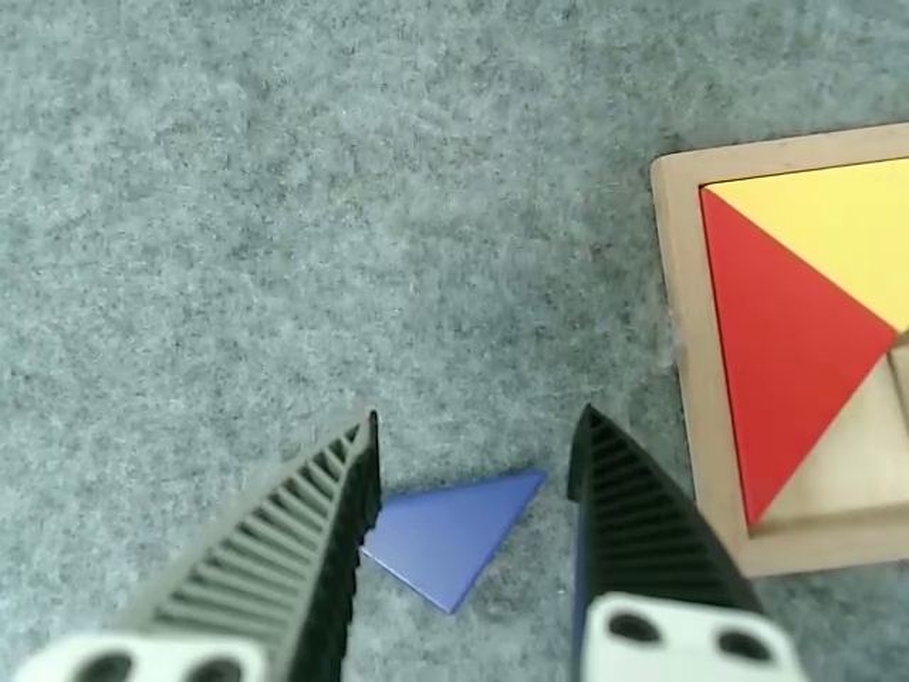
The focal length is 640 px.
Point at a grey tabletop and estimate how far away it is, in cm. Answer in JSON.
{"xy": [284, 213], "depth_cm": 19.7}
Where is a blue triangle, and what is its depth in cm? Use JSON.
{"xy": [448, 540], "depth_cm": 18.3}
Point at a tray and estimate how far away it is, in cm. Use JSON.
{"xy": [679, 328], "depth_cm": 18.7}
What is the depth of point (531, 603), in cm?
19.1
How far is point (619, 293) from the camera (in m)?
0.193
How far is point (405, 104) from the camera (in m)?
0.198
